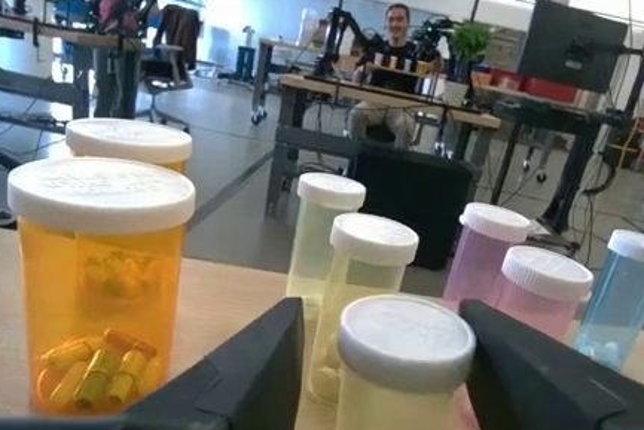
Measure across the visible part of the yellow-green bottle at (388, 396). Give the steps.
True span ≈ 2.2 cm
Endpoints: (340, 394), (451, 399)
Span in pixels = √((451 - 340)² + (399 - 394)²) = 111 px
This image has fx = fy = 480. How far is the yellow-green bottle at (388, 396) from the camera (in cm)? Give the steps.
Depth = focal length · true span / span in pixels = 480 · 2.2 / 111 = 9.5 cm
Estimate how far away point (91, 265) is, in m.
0.120
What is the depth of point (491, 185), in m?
3.241
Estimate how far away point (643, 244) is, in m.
0.203
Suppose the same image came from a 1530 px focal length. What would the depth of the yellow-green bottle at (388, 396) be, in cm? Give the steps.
Depth = focal length · true span / span in pixels = 1530 · 2.2 / 111 = 30.3 cm
